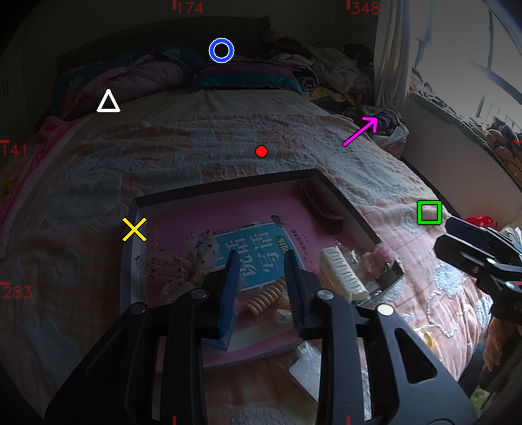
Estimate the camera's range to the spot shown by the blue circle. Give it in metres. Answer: 1.365 metres.
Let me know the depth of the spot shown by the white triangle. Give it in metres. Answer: 0.749 metres.
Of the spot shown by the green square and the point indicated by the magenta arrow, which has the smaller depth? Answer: The spot shown by the green square.
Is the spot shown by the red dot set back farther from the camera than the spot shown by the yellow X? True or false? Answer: True.
